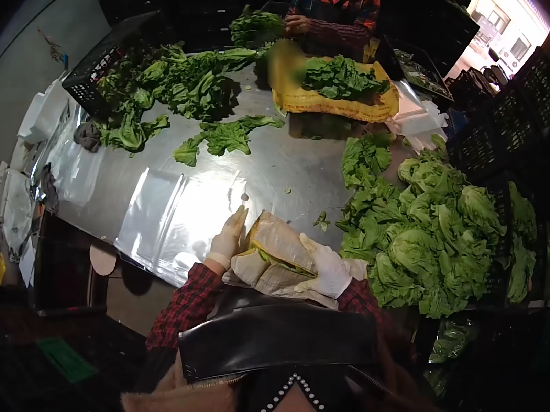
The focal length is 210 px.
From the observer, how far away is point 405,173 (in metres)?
0.675

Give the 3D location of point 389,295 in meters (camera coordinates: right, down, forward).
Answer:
(0.357, 0.278, 0.547)

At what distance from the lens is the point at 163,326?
31.8 cm

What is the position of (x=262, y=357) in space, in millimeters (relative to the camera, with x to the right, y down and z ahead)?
(-15, 172, 194)

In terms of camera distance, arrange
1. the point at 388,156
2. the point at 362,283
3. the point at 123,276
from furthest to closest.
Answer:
1. the point at 123,276
2. the point at 388,156
3. the point at 362,283

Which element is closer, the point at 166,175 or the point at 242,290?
the point at 242,290

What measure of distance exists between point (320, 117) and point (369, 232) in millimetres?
473

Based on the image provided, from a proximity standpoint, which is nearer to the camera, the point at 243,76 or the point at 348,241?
the point at 348,241

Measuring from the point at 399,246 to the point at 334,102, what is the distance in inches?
20.41

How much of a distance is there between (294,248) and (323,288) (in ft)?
0.371

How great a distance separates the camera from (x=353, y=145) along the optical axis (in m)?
0.728

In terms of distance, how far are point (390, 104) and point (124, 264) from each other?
75.22 inches

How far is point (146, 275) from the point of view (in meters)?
1.281

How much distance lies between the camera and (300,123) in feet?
2.503

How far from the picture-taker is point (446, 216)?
0.478 meters

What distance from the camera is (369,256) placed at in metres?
0.599

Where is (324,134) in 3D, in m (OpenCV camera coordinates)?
(0.195, -0.280, 0.777)

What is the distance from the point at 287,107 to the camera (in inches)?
26.11

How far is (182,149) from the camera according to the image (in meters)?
0.740

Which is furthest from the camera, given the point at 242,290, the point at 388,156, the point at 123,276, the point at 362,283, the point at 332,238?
the point at 123,276

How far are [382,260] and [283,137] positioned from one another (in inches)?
21.80

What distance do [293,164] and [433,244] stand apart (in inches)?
21.44

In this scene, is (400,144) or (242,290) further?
(400,144)
